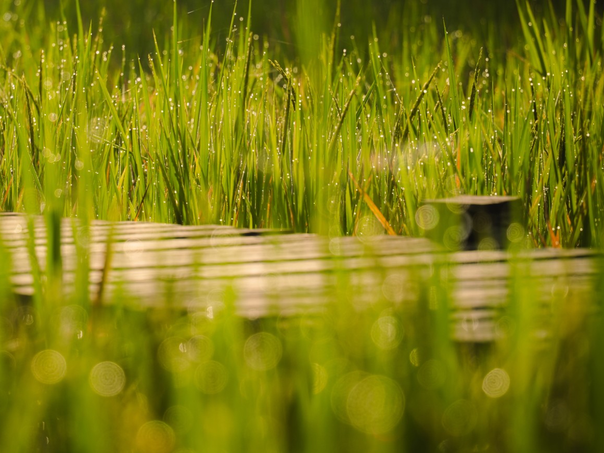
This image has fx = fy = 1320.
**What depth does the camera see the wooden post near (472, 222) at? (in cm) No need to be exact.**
188 centimeters.

